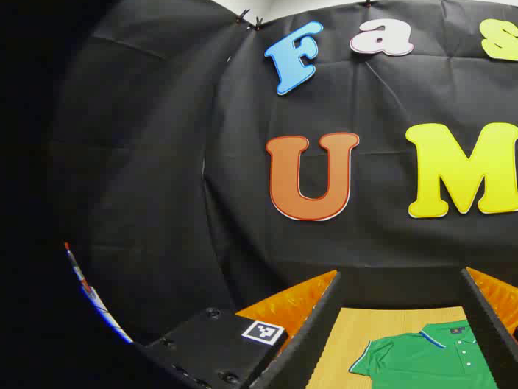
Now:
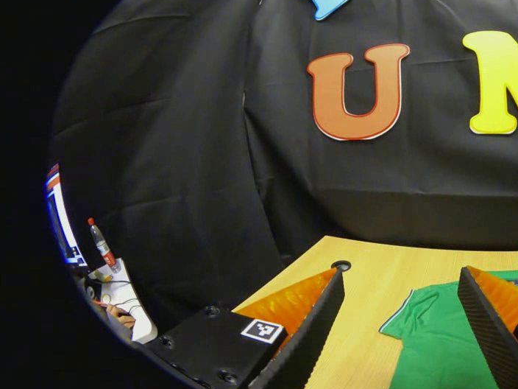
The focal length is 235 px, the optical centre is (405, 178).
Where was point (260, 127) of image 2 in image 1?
[219, 196]
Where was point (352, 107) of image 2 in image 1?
[306, 191]
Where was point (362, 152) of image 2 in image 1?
[315, 231]
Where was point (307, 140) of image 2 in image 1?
[264, 215]
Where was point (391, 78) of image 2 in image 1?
[341, 166]
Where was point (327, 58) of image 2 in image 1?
[285, 139]
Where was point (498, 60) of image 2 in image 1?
[434, 153]
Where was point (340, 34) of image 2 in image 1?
[299, 114]
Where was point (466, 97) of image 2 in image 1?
[406, 186]
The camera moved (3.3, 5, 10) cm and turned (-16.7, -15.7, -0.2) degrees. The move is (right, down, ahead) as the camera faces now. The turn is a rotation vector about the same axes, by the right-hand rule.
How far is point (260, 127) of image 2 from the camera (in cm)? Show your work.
Match in image 1: (219, 196)
Lens distortion: too large to triangulate
Depth ≈ 61.6 cm
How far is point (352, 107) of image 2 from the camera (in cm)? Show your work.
Match in image 1: (306, 191)
Lens distortion: too large to triangulate
Depth ≈ 59.3 cm
